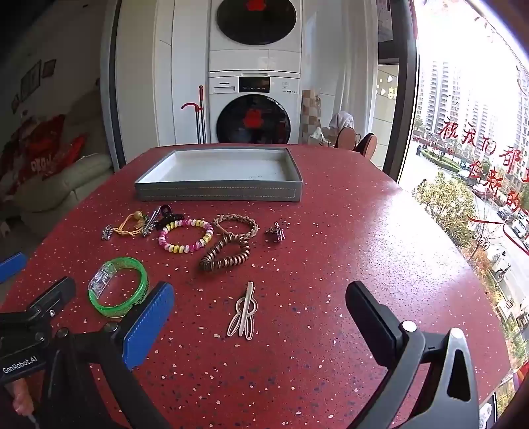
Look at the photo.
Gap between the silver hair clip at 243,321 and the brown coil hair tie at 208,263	1.0 inches
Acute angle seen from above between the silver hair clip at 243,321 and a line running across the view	81°
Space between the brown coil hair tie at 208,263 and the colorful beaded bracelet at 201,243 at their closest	0.7 inches
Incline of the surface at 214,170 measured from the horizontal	1°
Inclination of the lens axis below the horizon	33°
